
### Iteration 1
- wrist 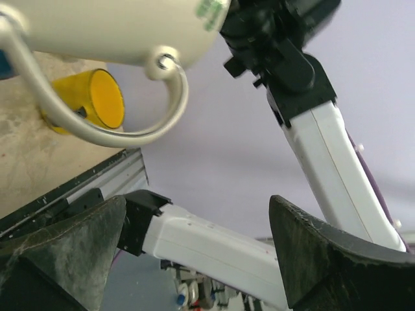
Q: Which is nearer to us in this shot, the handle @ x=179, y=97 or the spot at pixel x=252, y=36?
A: the handle @ x=179, y=97
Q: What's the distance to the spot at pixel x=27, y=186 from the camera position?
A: 12.5 in

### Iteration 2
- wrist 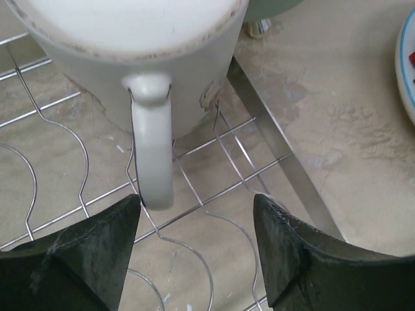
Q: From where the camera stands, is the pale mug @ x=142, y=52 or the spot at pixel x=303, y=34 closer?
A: the pale mug @ x=142, y=52
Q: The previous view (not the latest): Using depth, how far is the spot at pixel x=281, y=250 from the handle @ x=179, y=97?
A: 3.8 in
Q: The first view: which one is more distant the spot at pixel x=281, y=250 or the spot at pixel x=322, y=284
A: the spot at pixel x=281, y=250
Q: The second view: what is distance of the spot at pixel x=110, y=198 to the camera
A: 9.1 in
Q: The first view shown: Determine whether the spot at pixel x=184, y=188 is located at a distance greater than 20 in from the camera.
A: yes
